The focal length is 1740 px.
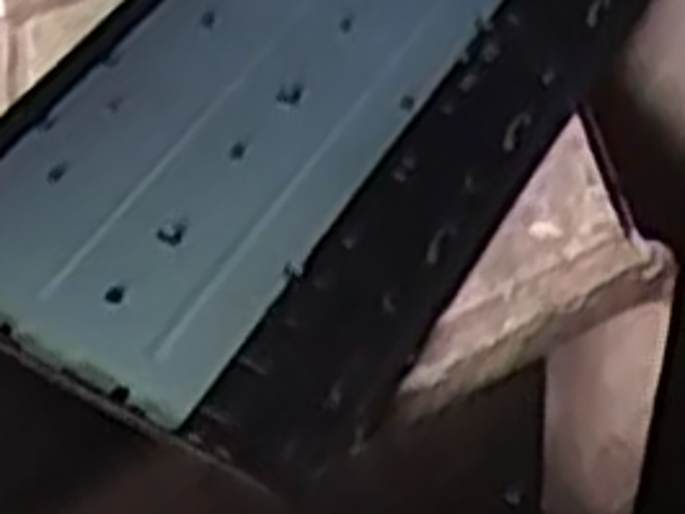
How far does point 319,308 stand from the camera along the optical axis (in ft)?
1.624

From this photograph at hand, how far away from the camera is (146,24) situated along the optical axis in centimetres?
56.3

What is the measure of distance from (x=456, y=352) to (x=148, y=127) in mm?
118

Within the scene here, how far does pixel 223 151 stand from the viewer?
53.1cm

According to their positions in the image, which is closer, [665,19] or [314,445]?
[314,445]

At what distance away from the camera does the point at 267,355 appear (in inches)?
18.92

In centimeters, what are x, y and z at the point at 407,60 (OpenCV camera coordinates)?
(2.1, -6.4, 57.1)

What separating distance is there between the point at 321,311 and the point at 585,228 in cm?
9.2

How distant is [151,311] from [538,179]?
0.446 ft

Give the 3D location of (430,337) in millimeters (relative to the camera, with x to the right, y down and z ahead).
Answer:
(25, 23, 499)

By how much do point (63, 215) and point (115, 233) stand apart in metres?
0.017

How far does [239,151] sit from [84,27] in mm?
83

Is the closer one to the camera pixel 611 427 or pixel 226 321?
pixel 226 321

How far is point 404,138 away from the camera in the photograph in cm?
54.6

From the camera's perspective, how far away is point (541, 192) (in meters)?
0.540

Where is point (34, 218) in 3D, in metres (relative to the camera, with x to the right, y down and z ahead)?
(-0.090, -0.011, 0.502)

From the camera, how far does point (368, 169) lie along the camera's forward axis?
1.753 feet

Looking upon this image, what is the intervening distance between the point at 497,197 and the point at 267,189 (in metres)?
0.071

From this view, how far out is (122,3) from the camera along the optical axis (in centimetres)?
57.1

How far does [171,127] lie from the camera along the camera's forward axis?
0.535 metres
